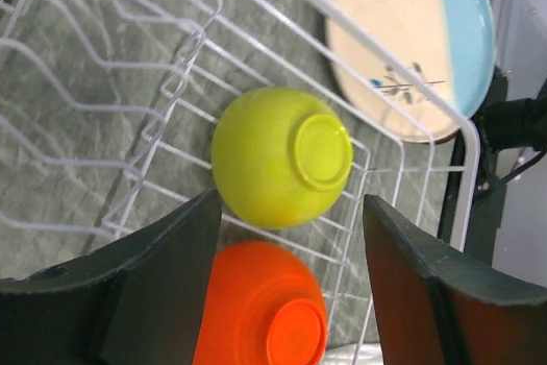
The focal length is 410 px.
1. Which direction, right or left, gets the lime-green bowl at pixel <281, 148> over to the rack at pixel <115, 54>? Answer in JSON.
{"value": "left"}
2. Please indicate whether the orange bowl at pixel <263, 333> is to the right or left of the gripper jaws in the image. Answer in JSON.
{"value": "left"}
3. For reaching the lime-green bowl at pixel <281, 148>, does the orange bowl at pixel <263, 333> go up or down in the picture? Answer in JSON.
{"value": "up"}
